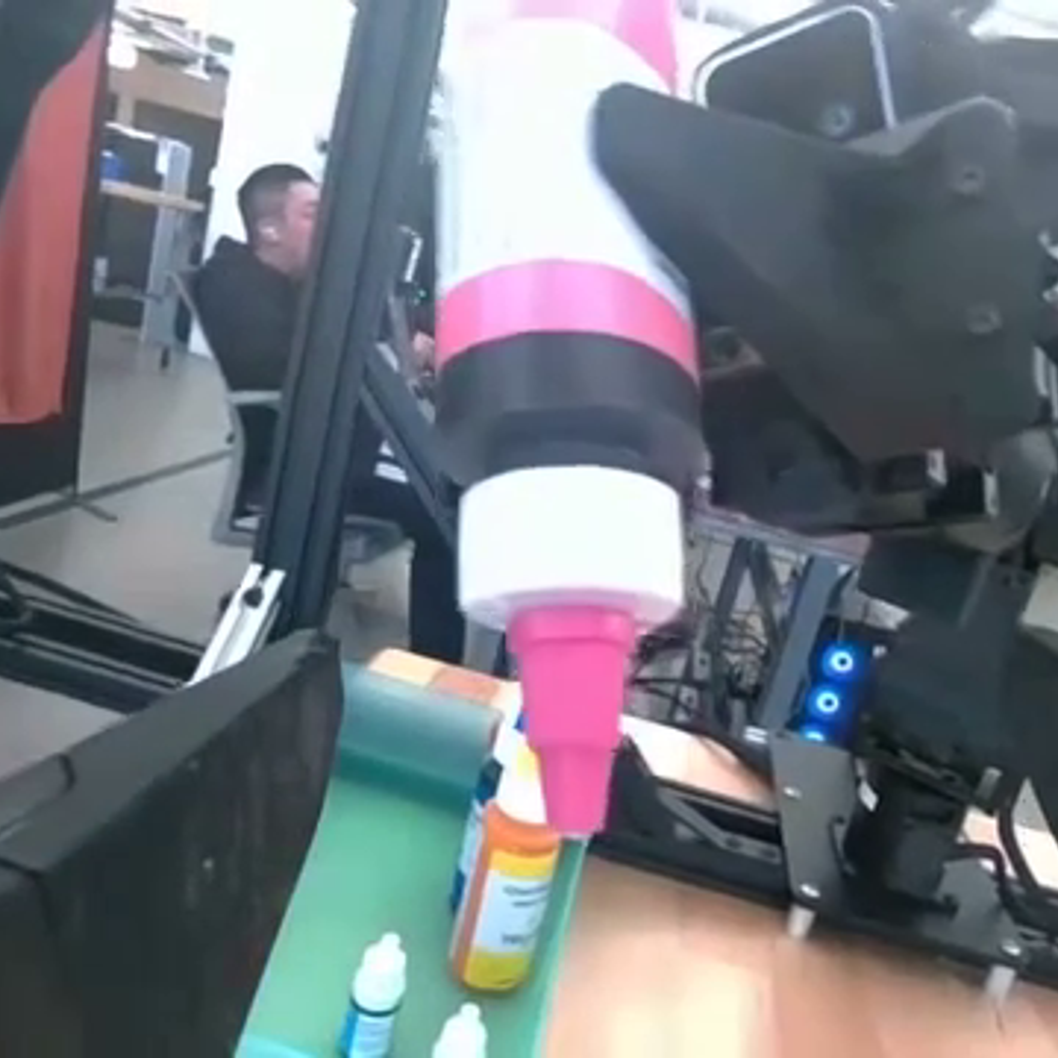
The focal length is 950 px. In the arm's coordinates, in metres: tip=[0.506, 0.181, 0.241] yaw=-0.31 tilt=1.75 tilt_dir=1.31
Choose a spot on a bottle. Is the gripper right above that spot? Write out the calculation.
Bottle: at (556, 327)
Where the gripper would land: (685, 682)
Offset right in the image ≈ -0.024 m
Offset up in the image ≈ 0.005 m
Image right, in the arm's axes = (cos(yaw), sin(yaw)) = (cos(-0.31), sin(-0.31)) = (0.952, -0.305)
Image up, in the arm's axes = (-sin(yaw), cos(yaw)) = (0.305, 0.952)
Move = offset right * image right + offset up * image up = -0.024 * (0.952, -0.305) + 0.005 * (0.305, 0.952) = (-0.021, 0.012) m
Target = tip + move = (0.506, 0.181) + (-0.021, 0.012) = (0.485, 0.193) m
Length of the move = sqrt((-0.021)^2 + 0.012^2) = 0.024 m
Lined up (within 0.02 m)? 0.024 >= 0.02, so no
